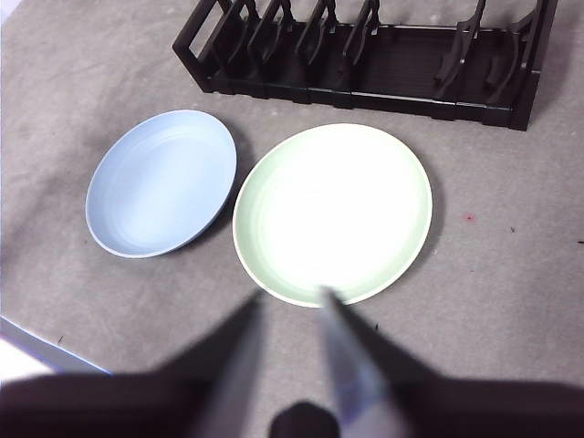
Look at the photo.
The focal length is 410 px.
To bring the black plate rack near (x=465, y=70) to the pale green plate near (x=333, y=213), is the motion to the right or to the left in the image?
[A] right
[B] left
B
On screen, must the black plate rack near (x=465, y=70) move down or up to reach the pale green plate near (x=333, y=213)?
[A] down
[B] up
A
